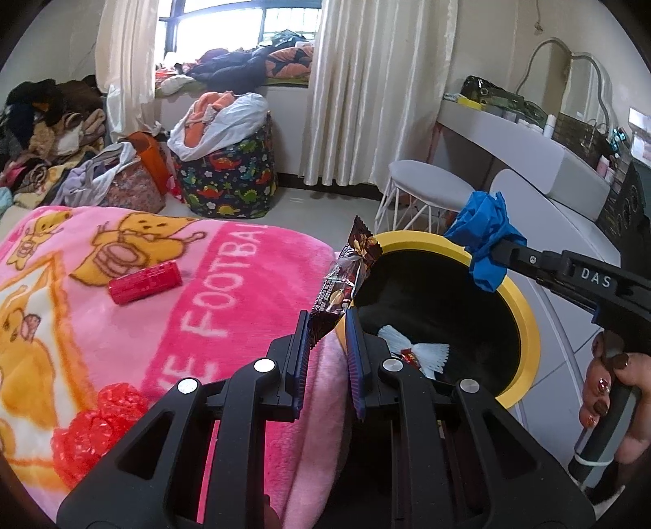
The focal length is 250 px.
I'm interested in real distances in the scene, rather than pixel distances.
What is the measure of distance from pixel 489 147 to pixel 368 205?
0.85 meters

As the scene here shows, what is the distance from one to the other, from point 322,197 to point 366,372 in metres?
1.45

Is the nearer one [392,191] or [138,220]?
[138,220]

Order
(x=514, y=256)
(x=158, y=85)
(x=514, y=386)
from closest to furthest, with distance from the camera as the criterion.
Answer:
(x=514, y=256) → (x=514, y=386) → (x=158, y=85)

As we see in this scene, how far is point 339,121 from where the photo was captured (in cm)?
110.0

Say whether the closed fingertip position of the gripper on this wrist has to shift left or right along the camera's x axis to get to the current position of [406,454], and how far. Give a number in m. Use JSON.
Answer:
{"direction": "right", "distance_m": 0.020}

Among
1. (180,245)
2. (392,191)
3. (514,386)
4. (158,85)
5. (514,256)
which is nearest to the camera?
(514,256)

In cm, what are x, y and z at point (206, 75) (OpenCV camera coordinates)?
(-69.1, -106.1, 104.0)

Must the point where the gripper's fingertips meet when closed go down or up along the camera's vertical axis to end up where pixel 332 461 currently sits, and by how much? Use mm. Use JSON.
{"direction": "down", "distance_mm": 133}

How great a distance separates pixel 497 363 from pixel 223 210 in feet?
3.94

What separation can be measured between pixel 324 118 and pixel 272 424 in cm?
122.3

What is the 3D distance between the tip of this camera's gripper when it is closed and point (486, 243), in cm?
12.7

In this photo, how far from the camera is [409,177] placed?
769 mm

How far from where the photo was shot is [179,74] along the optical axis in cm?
116.0

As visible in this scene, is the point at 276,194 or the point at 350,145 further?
the point at 276,194

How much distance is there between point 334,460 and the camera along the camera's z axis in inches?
6.28

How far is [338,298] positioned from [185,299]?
7.74 inches

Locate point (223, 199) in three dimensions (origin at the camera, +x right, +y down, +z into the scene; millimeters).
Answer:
(-478, -280, 1089)

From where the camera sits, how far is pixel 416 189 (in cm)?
71.6

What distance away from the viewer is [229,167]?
0.97 m

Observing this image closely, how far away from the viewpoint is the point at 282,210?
1.31 metres

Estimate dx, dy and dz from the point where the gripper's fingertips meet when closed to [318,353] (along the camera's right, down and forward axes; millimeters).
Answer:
(-6, 56, 98)

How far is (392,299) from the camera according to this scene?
38.6cm

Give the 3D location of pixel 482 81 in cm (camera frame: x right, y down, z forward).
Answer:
(81.8, -92.2, 85.9)

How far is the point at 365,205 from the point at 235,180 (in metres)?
0.76

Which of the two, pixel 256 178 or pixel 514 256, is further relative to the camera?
pixel 256 178

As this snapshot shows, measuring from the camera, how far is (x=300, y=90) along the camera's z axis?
110.2 centimetres
